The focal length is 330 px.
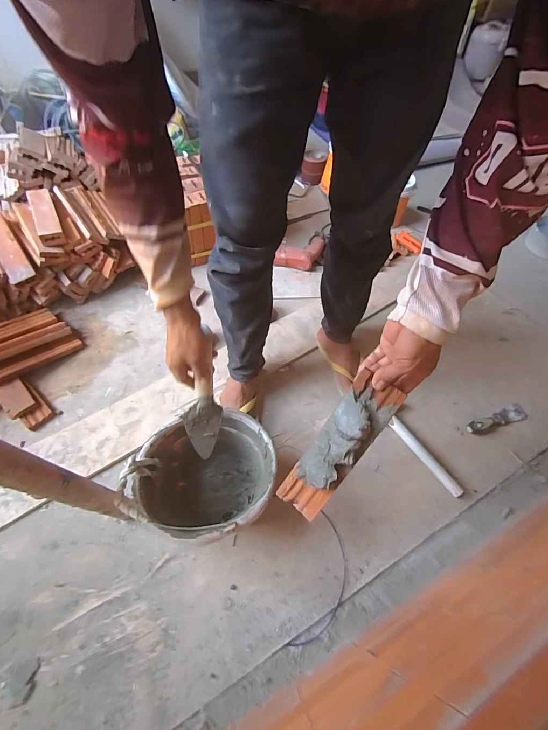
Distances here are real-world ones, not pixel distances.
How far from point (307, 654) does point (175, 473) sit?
409 millimetres

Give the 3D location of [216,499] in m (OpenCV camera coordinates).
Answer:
(-0.127, 0.298, 0.728)

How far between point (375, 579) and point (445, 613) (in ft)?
0.695

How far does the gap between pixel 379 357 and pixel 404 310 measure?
3.74 inches

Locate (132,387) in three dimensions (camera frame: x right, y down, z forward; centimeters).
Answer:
(-38.0, 6.0, 88.1)

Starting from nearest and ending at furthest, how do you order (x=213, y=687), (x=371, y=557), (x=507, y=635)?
(x=507, y=635) < (x=213, y=687) < (x=371, y=557)

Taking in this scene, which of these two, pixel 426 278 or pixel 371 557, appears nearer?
pixel 426 278

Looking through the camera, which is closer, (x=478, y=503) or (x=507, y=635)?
(x=507, y=635)

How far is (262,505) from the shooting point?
0.573 metres

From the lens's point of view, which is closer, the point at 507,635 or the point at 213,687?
the point at 507,635

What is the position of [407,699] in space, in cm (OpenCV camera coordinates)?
(13.0, 32.5, 32.1)

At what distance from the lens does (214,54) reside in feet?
1.372

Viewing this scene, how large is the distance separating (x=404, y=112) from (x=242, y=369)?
1.808 feet

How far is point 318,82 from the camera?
18.52 inches

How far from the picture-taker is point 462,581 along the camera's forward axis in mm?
534

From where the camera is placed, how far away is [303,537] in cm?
68.7

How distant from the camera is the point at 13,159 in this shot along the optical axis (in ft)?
3.181

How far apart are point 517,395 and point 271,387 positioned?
0.683 meters

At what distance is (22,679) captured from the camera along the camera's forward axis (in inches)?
22.14

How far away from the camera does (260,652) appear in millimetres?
588

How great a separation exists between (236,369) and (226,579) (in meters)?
0.433

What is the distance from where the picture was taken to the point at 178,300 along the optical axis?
1.532 feet

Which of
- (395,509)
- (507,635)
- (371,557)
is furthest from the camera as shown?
(395,509)
